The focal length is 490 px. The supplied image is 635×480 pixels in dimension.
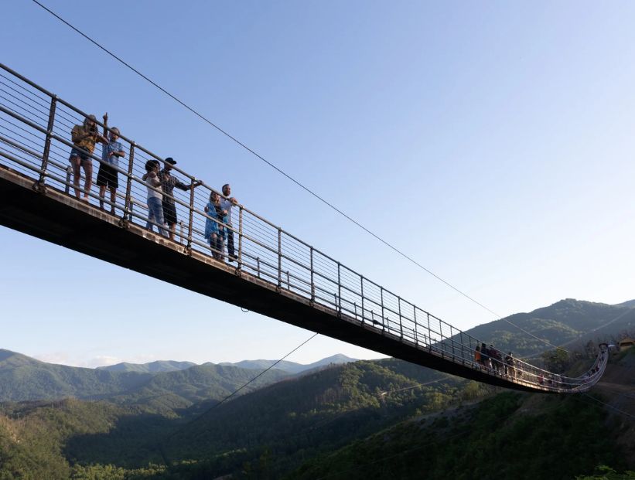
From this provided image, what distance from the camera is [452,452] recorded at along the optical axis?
3716cm

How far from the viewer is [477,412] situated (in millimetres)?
42562

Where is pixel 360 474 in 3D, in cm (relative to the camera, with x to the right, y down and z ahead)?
(426, 2303, 4812)

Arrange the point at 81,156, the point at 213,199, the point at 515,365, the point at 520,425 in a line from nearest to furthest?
1. the point at 81,156
2. the point at 213,199
3. the point at 515,365
4. the point at 520,425

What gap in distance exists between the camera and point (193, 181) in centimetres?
1158

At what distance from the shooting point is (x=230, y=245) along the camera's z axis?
40.1 ft

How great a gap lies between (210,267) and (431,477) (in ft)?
107

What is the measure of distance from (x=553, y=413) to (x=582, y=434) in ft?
11.6

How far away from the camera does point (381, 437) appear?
173 ft

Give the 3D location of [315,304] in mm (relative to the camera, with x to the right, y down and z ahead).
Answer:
(-46, 1896, 14469)

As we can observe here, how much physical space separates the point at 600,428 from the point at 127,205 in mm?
27560

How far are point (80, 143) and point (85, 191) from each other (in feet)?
4.12

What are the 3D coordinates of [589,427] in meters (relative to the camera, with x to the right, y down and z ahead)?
(15.02, 10.32, 27.02)

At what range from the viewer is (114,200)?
31.7ft

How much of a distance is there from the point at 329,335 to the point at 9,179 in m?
11.7

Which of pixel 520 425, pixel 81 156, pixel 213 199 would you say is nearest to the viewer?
pixel 81 156

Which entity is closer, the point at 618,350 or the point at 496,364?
the point at 496,364

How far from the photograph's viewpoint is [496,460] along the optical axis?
31234mm

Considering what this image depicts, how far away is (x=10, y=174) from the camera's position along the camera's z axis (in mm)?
7633

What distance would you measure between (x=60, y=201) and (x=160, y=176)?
9.59 feet

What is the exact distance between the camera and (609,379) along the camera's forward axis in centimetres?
3312

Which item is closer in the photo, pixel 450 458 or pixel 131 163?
pixel 131 163

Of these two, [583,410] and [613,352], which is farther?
[613,352]
